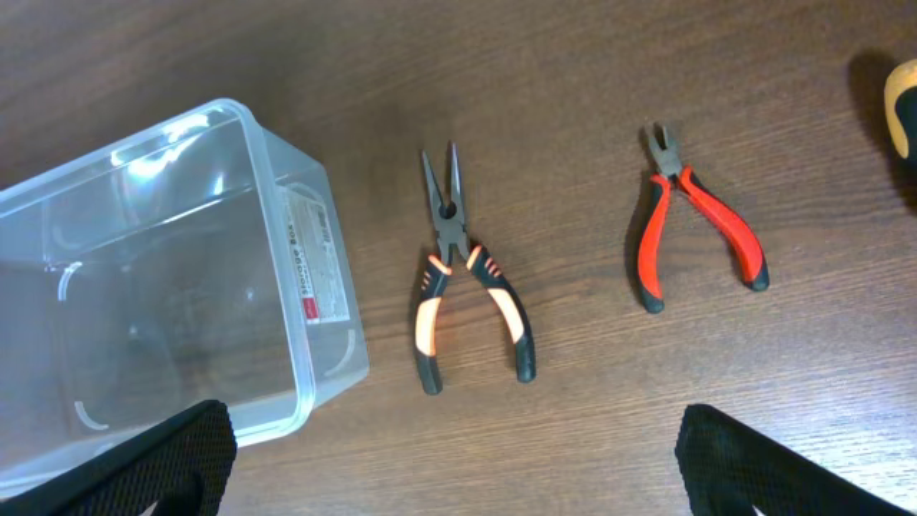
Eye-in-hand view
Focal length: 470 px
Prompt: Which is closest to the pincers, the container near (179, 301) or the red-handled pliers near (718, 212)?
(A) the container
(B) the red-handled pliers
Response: B

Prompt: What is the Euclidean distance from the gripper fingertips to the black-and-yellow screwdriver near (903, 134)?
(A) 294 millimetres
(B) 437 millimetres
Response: A

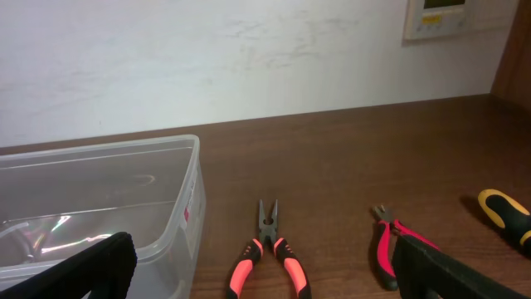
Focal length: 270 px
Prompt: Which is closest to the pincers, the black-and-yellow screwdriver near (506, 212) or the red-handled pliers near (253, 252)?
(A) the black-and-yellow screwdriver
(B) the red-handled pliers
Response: B

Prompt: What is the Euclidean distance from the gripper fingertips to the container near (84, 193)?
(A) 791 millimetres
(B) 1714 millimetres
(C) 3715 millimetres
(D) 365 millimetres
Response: D

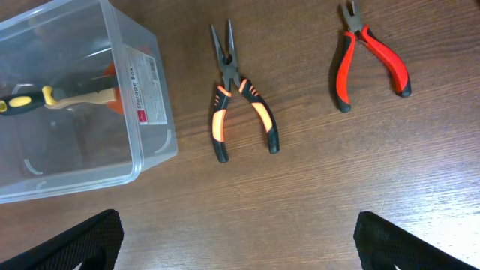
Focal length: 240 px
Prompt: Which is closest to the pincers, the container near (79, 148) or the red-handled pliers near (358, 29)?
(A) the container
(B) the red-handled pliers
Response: B

